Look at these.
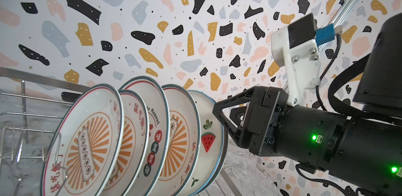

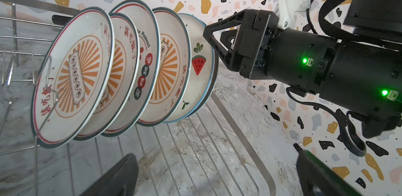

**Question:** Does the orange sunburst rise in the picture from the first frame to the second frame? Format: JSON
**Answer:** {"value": "yes"}

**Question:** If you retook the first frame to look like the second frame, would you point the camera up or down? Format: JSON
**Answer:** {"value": "down"}

